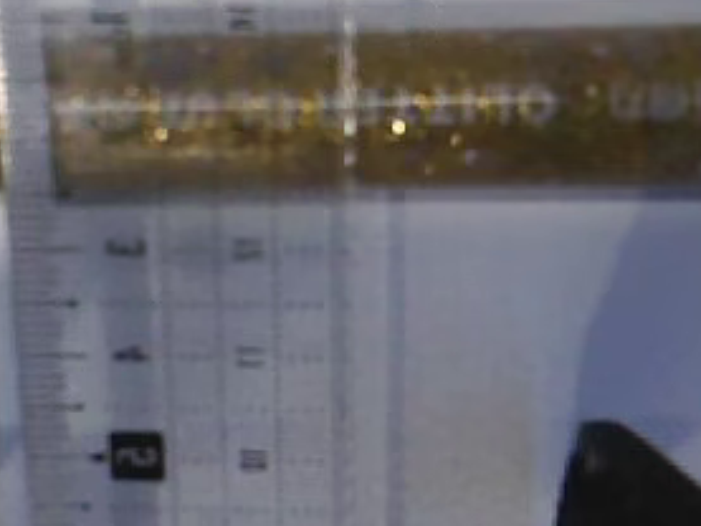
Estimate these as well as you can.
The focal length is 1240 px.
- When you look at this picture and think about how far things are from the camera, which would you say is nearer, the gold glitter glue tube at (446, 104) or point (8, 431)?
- The gold glitter glue tube at (446, 104).
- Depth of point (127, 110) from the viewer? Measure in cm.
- 10.4 centimeters.
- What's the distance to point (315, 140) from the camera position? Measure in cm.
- 10.7 centimeters.
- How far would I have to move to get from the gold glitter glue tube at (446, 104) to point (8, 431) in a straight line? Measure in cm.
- 5.9 centimeters.
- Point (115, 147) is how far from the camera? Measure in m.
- 0.105 meters.
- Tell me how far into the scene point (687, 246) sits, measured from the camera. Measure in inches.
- 4.9 inches.
